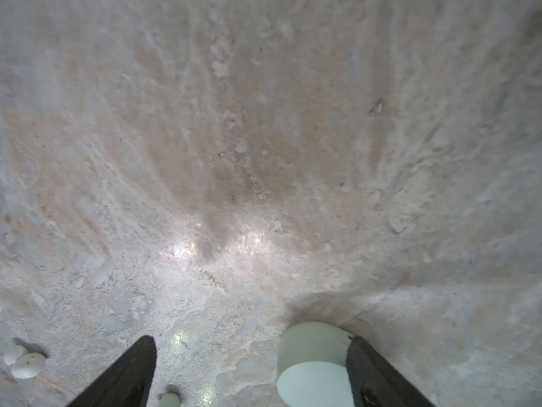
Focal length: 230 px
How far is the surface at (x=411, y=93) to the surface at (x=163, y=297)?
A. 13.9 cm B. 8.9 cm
A
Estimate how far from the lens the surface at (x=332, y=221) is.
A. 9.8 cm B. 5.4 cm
A
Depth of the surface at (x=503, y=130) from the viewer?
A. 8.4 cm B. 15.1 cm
A
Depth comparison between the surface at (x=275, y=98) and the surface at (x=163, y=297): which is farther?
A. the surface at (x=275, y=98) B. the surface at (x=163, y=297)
B
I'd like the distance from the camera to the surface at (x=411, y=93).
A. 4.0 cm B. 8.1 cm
B
